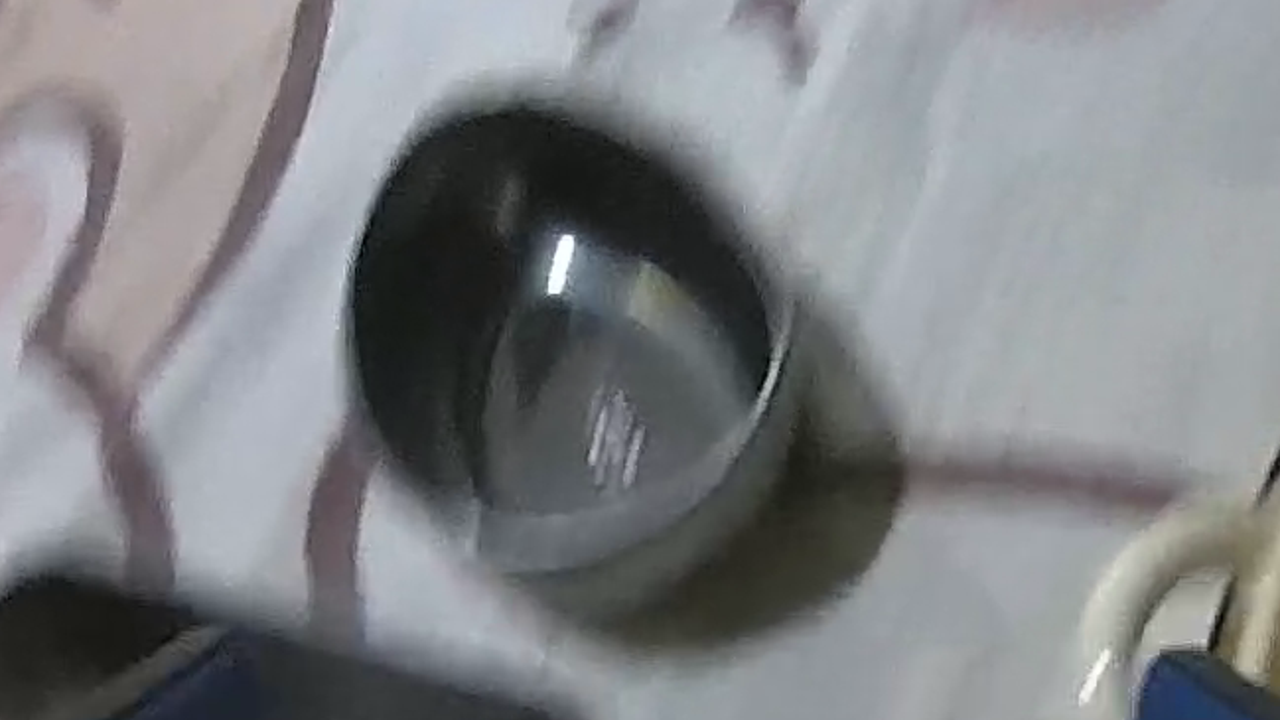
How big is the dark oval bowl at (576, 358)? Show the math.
True size ≈ 8.2 cm
Opposite edges: (418, 494), (712, 200)
Size in the image = √((712 - 418)² + (494 - 200)²) = 416 px
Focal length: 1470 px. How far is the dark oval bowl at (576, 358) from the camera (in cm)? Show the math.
Distance = focal length · true size / size in the image = 1470 · 8.2 / 416 = 29.0 cm
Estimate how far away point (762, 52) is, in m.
0.36
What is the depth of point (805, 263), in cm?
32.4
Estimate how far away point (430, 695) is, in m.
0.23
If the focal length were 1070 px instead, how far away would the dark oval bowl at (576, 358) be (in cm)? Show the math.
Distance = focal length · true size / size in the image = 1070 · 8.2 / 416 = 21.1 cm
